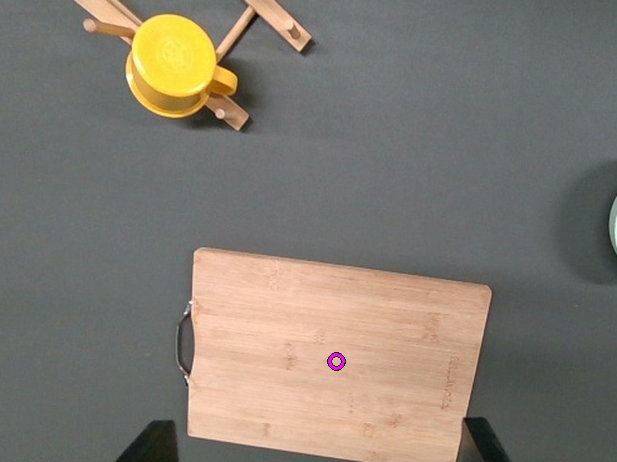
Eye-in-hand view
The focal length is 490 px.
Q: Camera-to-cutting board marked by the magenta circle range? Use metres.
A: Seen from the camera, the cutting board marked by the magenta circle lies at a depth of 0.564m.
